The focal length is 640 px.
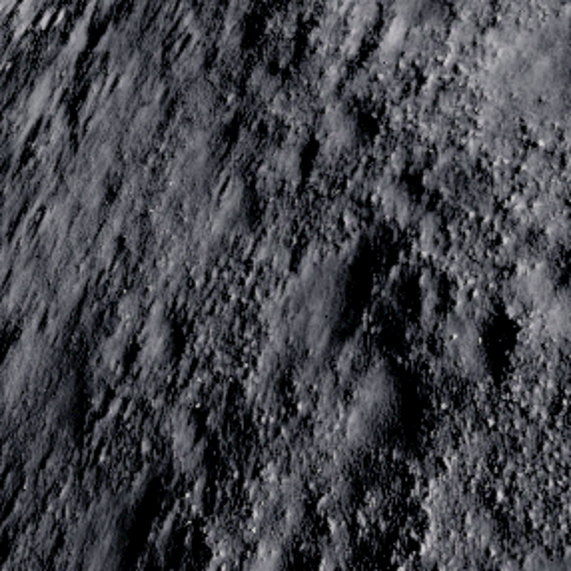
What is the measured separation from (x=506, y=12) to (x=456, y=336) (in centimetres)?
447

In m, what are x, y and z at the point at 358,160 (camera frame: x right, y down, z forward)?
(1.02, -1.77, 8.63)

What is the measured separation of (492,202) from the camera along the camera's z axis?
7112 mm

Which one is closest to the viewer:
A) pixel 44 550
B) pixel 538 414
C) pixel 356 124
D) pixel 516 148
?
pixel 538 414

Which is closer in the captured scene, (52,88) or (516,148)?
(516,148)

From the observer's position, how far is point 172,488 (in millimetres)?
8717

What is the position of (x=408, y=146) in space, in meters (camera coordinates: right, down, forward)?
(1.63, -1.86, 8.15)

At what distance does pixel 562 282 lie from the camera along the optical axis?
6.34 metres

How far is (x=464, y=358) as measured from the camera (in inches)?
266

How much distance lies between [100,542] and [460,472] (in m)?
5.16

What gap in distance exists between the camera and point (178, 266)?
1027 cm

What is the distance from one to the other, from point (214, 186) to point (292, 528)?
17.4 feet

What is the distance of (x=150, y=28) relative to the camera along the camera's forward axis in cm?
1408

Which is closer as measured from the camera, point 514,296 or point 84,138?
point 514,296

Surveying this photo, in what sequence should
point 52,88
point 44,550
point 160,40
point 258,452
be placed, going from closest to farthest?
point 258,452 → point 44,550 → point 160,40 → point 52,88

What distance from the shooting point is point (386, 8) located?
9.46m

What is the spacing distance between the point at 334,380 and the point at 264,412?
105 centimetres

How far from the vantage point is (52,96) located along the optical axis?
15.8 m

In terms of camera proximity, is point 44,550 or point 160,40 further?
point 160,40

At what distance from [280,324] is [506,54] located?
4.55 metres

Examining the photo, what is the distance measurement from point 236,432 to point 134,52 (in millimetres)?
9569

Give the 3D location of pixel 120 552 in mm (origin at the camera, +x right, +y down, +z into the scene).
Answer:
(-2051, 3231, 8929)

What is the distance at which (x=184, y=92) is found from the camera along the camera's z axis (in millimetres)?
12127
